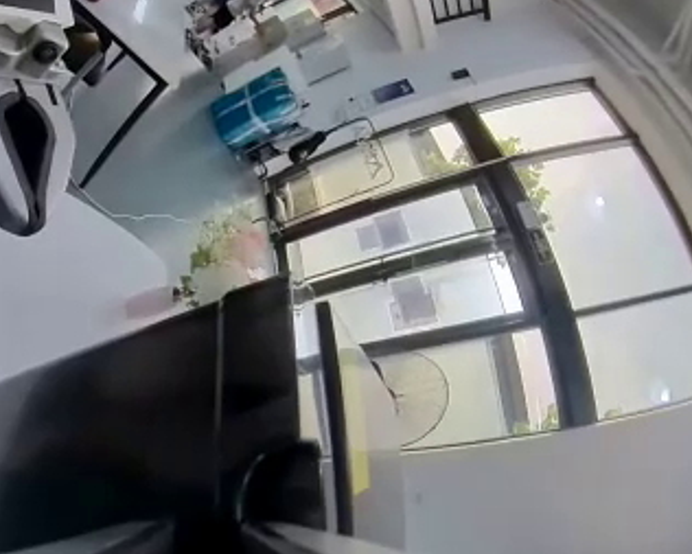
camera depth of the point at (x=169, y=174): 7.8 ft
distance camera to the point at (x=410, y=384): 9.8 ft
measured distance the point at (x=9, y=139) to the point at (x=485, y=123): 14.0 ft
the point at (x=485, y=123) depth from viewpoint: 12.2 ft
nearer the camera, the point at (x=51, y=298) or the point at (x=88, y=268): The point at (x=51, y=298)
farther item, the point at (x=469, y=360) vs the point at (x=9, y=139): The point at (x=469, y=360)
